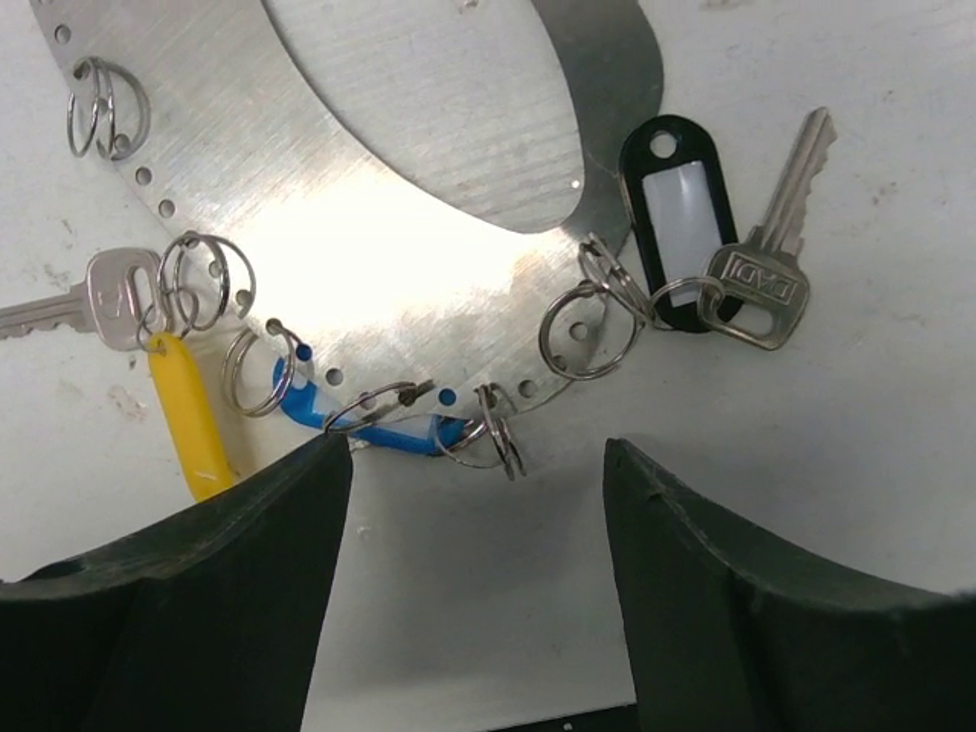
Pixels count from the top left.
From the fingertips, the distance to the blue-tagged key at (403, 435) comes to 1 inch.
